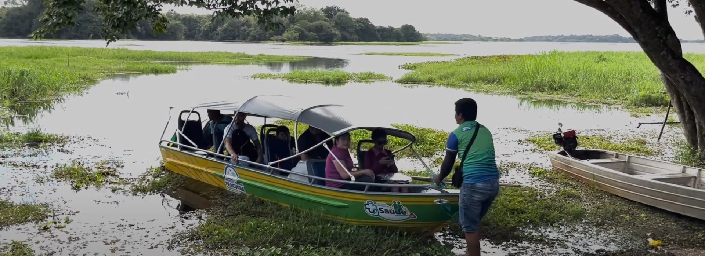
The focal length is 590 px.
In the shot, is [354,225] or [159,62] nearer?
[354,225]

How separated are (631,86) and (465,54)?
145ft

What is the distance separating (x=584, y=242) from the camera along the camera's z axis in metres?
7.30

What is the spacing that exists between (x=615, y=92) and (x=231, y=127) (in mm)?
18924

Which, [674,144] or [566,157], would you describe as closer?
[566,157]

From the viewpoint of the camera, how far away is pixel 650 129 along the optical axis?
16.3 meters

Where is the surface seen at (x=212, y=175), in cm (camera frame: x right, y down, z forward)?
(-219, 74, 927)

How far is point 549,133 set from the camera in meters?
15.7

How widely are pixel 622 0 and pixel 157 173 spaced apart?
26.4 feet

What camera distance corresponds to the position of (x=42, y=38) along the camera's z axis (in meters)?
7.12

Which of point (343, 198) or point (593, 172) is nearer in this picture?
point (343, 198)

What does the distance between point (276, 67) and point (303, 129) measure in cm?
2918

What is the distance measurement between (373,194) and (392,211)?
30cm

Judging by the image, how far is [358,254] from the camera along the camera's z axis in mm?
6520

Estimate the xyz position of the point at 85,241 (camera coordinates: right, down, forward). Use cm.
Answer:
(-317, 135, 703)

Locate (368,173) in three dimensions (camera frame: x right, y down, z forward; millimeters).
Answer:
(190, 558, 7219)

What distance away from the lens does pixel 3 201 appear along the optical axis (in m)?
8.43

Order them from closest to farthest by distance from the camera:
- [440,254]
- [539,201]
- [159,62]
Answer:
[440,254] < [539,201] < [159,62]

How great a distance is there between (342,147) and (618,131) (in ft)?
36.3

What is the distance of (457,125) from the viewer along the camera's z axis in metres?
16.5

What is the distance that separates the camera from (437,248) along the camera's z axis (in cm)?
664

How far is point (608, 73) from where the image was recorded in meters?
26.3

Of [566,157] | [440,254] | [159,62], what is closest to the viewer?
[440,254]
